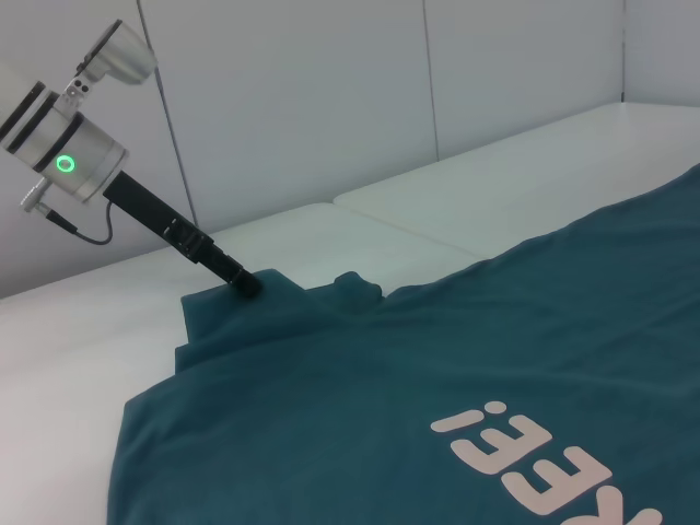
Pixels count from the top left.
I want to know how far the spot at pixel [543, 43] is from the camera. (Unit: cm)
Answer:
104.1
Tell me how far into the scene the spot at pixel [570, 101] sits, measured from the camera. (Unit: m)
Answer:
1.109
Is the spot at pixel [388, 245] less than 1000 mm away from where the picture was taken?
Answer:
Yep.
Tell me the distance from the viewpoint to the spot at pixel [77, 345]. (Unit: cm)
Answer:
61.6
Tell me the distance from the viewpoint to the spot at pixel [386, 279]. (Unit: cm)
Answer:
64.0
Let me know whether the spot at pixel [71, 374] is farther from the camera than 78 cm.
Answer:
Nope.
